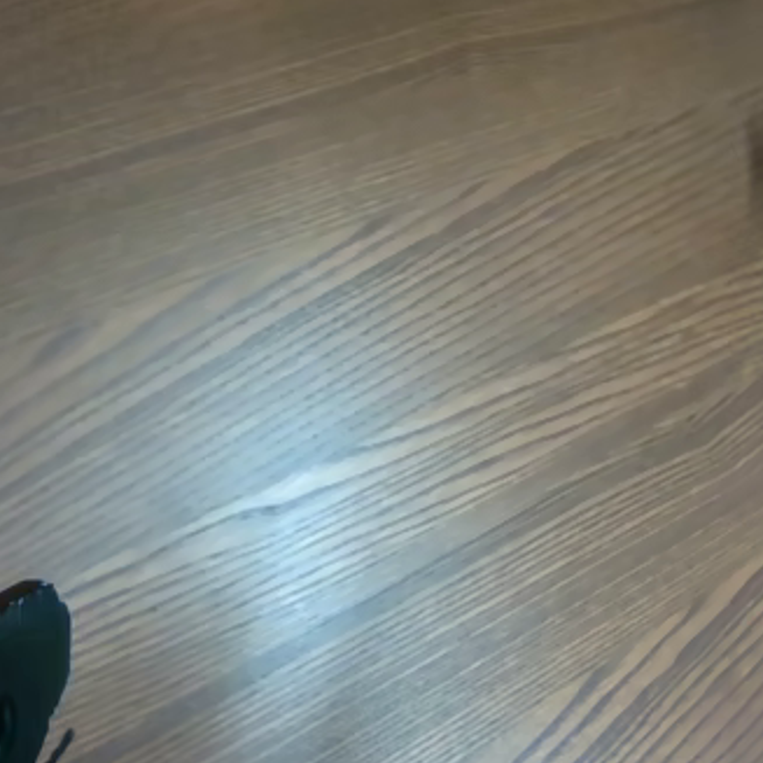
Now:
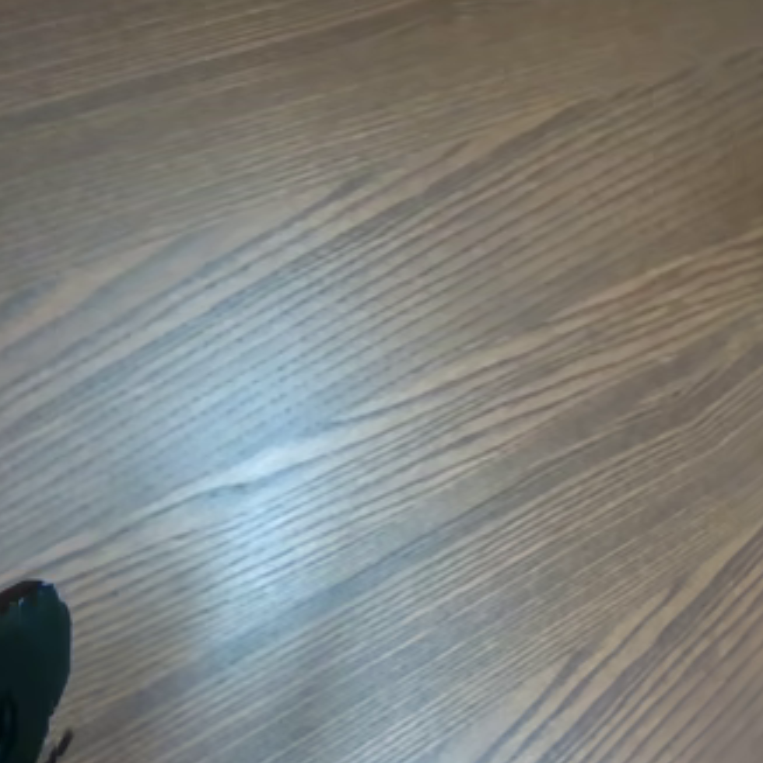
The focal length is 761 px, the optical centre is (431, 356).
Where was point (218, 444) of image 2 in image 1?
[250, 469]
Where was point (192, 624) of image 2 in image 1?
[226, 638]
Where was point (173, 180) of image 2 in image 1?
[209, 225]
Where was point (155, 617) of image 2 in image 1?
[191, 631]
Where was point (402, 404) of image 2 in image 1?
[423, 430]
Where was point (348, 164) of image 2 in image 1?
[371, 206]
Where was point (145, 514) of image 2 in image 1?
[182, 534]
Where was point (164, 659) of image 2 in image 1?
[199, 671]
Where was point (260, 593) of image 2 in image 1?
[289, 610]
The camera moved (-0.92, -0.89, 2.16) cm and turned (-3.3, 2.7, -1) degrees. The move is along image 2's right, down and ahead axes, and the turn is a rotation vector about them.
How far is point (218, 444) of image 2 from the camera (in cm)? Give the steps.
Match in image 1: (250, 469)
Lens distortion: small
Corrected for the turn = (250, 469) rotated by (3.3, -2.7, 1) degrees = (211, 422)
Disparity in y = 422 - 444 = -22 px
Pixels from centre = 422 - 356 = 66 px
Depth = (focal length * move down - pixels from centre * move ahead) / disparity = (761 * (-0.89) - 66 * 2.16) / (-22) = (-677.29 - 142.56) / (-22) = -819.85 / (-22) = 37.3 cm
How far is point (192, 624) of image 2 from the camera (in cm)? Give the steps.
Match in image 1: (226, 638)
Lens distortion: small
Corrected for the turn = (226, 638) rotated by (3.3, -2.7, 1) degrees = (187, 589)
Disparity in y = 589 - 624 = -35 px
Pixels from centre = 589 - 356 = 233 px
Depth = (focal length * move down - pixels from centre * move ahead) / disparity = (761 * (-0.89) - 233 * 2.16) / (-35) = (-677.29 - 503.28) / (-35) = -1180.57 / (-35) = 33.7 cm
